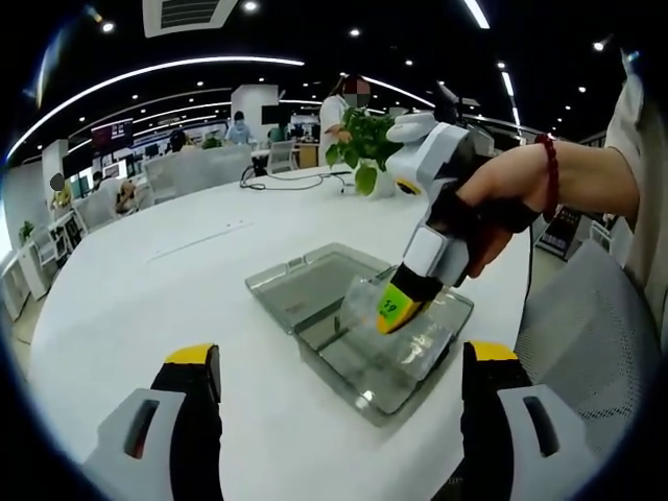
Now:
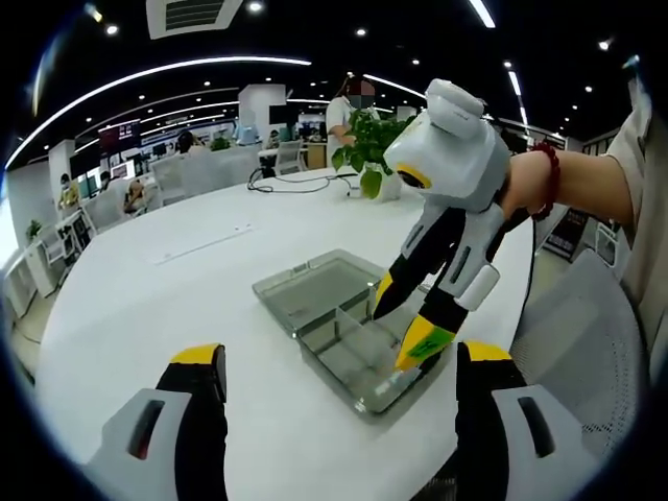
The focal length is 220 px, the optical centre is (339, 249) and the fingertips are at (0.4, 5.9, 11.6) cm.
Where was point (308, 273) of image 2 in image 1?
[304, 268]
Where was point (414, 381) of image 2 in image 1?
[422, 380]
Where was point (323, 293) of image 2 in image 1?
[320, 288]
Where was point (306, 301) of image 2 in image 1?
[303, 296]
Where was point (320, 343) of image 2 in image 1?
[321, 340]
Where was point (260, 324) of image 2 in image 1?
[255, 320]
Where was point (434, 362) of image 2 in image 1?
[441, 360]
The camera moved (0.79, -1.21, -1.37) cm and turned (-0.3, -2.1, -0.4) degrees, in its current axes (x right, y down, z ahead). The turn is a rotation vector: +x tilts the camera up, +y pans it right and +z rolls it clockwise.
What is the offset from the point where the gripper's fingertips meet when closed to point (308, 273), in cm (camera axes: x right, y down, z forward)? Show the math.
In image 1: (304, 268)
Lens distortion: small
Without the rotation = (304, 268) rotated by (0.3, 2.1, 0.4) degrees = (312, 267)
Disparity in y = 267 − 273 = -6 px, too small to triangulate
Depth ≈ 32.6 cm
Right of the camera = (x − centre x) × depth ÷ focal length = (308 − 339) × 32.6 ÷ 220 = -4.6 cm
Down from the camera = (y − centre y) × depth ÷ focal length = (273 − 249) × 32.6 ÷ 220 = 3.6 cm
From the fingertips = (right, down, depth) − fingertips = (-4.6, 3.6, 32.6) − (0.4, 5.9, 11.6) = (-5.0, -2.3, 21.0) cm
Between the fingers? no
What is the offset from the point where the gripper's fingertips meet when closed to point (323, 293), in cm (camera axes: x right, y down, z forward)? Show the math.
In image 1: (320, 288)
Lens distortion: small
Without the rotation = (320, 288) rotated by (0.3, 2.1, 0.4) degrees = (328, 287)
Disparity in y = 287 − 293 = -6 px, too small to triangulate
Depth ≈ 28.6 cm
Right of the camera = (x − centre x) × depth ÷ focal length = (323 − 339) × 28.6 ÷ 220 = -2.1 cm
Down from the camera = (y − centre y) × depth ÷ focal length = (293 − 249) × 28.6 ÷ 220 = 5.7 cm
From the fingertips = (right, down, depth) − fingertips = (-2.1, 5.7, 28.6) − (0.4, 5.9, 11.6) = (-2.5, -0.2, 17.0) cm
Between the fingers? no
